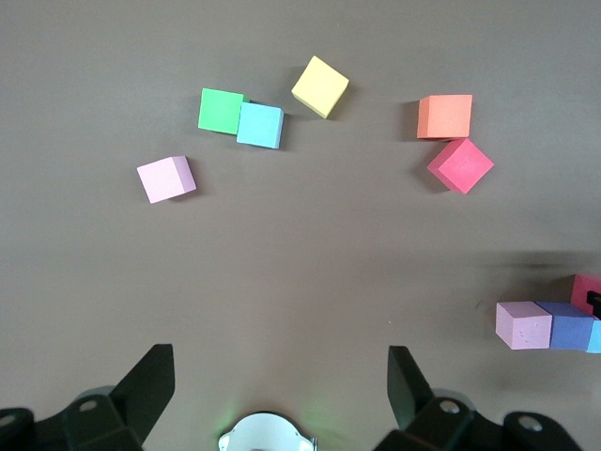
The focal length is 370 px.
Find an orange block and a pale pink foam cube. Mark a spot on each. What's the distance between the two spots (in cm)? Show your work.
Orange block: pixel (445, 115), depth ≈ 53.5 cm
Pale pink foam cube: pixel (165, 178), depth ≈ 57.0 cm
Difference across the image ≈ 43.5 cm
Depth difference = 57.0 - 53.5 = 3.5 cm
Straight-line distance = √(difference across the image² + depth difference²) = √(43.5² + 3.5²) = 43.6 cm
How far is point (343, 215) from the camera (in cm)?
63.4
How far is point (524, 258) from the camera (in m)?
0.638
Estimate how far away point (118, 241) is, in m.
0.660
